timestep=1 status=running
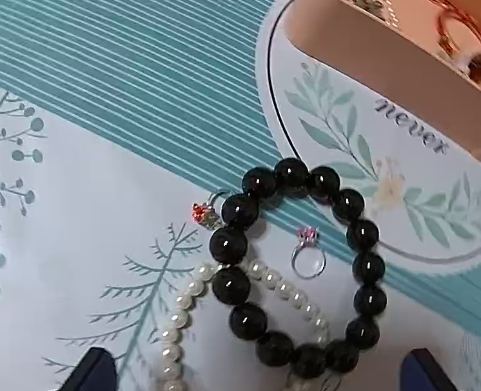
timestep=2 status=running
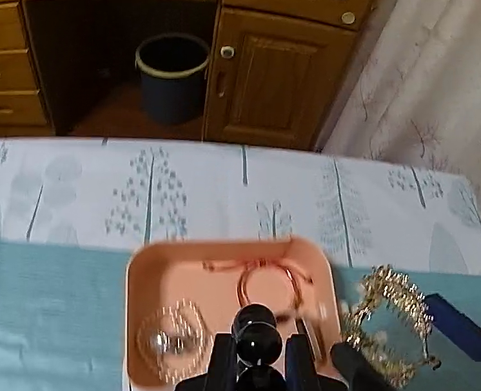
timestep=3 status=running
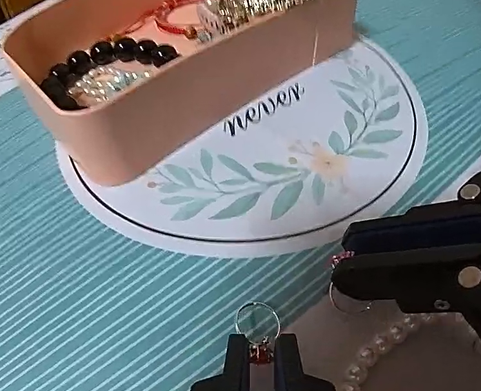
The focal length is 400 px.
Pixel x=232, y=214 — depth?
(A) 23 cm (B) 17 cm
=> (B)
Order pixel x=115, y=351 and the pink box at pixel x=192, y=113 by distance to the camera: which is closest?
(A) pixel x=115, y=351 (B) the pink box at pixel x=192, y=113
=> (A)
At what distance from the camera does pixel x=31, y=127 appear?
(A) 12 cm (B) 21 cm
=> (B)
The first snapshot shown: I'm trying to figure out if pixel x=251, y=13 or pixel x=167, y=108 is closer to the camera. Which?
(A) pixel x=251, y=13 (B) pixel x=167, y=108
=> (B)
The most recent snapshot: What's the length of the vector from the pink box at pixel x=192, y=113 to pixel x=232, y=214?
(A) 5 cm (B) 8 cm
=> (A)
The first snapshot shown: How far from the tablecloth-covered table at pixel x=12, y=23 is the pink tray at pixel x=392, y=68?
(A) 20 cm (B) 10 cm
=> (A)
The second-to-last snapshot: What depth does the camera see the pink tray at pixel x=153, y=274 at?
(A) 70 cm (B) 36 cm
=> (B)
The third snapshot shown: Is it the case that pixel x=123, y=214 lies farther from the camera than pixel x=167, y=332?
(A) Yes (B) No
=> (A)
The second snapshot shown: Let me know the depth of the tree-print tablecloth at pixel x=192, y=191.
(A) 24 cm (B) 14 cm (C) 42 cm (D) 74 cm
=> (C)
